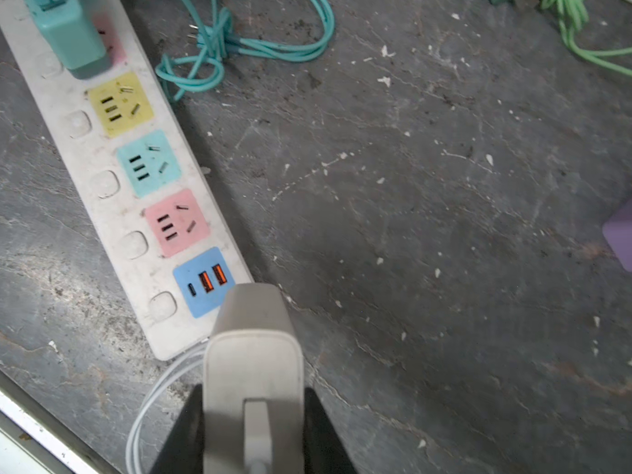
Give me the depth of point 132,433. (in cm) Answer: 20.2 centimeters
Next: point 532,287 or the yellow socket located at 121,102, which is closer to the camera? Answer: the yellow socket located at 121,102
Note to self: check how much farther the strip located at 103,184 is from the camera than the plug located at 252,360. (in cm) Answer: 9.9 centimeters
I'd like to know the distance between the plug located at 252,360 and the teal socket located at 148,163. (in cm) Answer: 16.3 centimeters
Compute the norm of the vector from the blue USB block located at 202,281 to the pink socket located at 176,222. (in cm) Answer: 4.1 centimeters
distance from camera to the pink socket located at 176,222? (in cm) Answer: 19.1 centimeters
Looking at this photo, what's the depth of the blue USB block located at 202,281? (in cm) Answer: 19.4 centimeters
